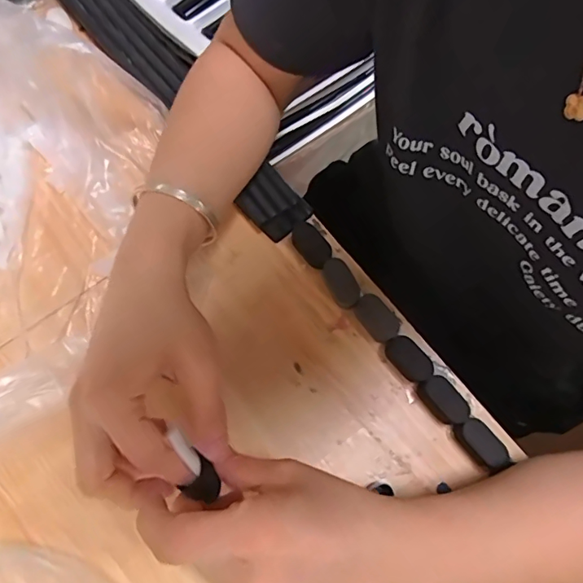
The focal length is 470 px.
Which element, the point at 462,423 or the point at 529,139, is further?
the point at 462,423

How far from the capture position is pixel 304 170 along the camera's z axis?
2.533 ft

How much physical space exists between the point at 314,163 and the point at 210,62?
1.471 feet

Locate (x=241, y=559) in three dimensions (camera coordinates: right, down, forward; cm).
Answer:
(-2.1, 11.0, 19.2)

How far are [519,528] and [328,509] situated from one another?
10.4 cm

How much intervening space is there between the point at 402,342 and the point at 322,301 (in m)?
0.068

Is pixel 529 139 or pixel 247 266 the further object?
pixel 247 266

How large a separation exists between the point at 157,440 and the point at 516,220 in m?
0.236

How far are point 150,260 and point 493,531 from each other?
0.224 metres

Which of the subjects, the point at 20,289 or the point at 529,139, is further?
the point at 20,289

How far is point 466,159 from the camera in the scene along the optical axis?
0.284 metres

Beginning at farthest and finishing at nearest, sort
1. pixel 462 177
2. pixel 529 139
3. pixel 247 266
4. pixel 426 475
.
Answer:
pixel 247 266, pixel 426 475, pixel 462 177, pixel 529 139

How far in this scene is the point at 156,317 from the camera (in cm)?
23.4

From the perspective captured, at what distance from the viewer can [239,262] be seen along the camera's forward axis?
0.371 m

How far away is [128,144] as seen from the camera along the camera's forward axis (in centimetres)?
37.9

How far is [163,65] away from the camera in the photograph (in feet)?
1.364

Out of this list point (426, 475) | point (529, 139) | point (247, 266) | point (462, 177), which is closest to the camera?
point (529, 139)

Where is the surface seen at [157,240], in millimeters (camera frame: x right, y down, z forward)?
(-74, -28, 259)

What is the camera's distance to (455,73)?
24.0 centimetres

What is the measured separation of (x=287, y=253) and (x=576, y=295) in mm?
199

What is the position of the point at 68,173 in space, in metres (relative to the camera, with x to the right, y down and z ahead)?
(-0.181, -0.096, 0.381)

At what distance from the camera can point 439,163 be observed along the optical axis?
304 mm

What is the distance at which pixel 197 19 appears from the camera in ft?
1.543
